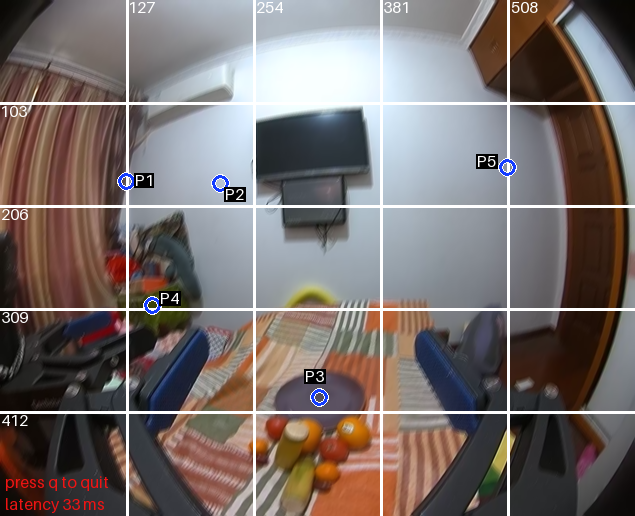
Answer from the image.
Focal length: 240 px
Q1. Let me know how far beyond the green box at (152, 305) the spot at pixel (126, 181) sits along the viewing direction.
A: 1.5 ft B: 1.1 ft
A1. B

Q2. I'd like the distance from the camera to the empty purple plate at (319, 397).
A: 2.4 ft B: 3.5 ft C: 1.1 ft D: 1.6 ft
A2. D

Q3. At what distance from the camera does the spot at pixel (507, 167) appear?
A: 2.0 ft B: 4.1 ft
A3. B

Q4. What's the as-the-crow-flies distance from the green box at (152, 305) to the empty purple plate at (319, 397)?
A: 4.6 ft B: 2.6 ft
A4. A

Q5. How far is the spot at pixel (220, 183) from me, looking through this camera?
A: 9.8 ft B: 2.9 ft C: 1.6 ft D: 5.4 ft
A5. D

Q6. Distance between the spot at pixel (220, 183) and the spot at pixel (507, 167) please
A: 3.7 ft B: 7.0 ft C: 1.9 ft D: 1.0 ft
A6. B

